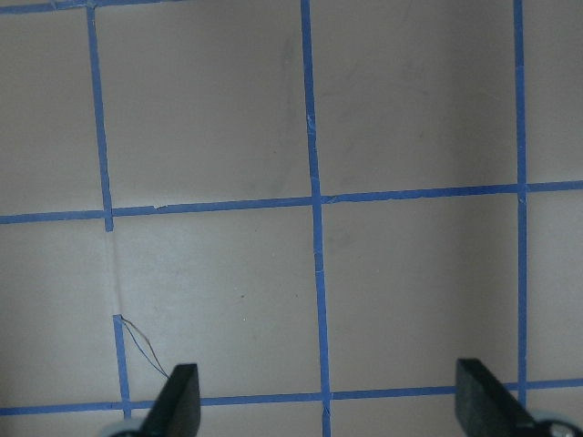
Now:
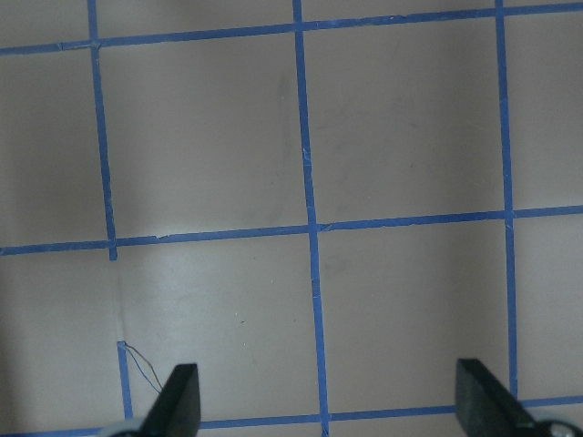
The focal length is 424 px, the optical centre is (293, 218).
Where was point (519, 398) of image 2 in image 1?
[527, 381]
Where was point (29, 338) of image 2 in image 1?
[22, 310]
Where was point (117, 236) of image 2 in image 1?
[113, 205]
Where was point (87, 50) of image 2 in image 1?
[83, 10]
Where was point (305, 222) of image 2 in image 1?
[309, 194]
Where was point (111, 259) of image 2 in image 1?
[107, 229]
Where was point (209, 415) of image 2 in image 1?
[208, 392]
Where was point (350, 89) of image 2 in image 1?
[358, 54]
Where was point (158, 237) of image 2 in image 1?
[156, 207]
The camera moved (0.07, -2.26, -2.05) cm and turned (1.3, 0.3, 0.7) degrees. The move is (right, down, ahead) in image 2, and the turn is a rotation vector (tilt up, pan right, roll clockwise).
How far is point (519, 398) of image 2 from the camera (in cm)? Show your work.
Match in image 1: (527, 381)
Lens distortion: small
Corrected for the turn = (527, 381) rotated by (-1.3, -0.3, -0.7) degrees = (528, 389)
Disparity in x = 528 - 519 = 9 px, too small to triangulate
Depth ~ 53.0 cm
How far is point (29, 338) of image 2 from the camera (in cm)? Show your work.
Match in image 1: (22, 310)
Lens distortion: small
Corrected for the turn = (22, 310) rotated by (-1.3, -0.3, -0.7) degrees = (19, 324)
Disparity in y = 324 - 338 = -14 px
Pixels from centre = 324 - 218 = 106 px
Depth = (focal length * move down - pixels from centre * move ahead) / disparity = (424 * (-2.26) - 106 * (-2.05)) / (-14) = (-958.24 - (-217.3)) / (-14) = -740.94 / (-14) = 52.9 cm
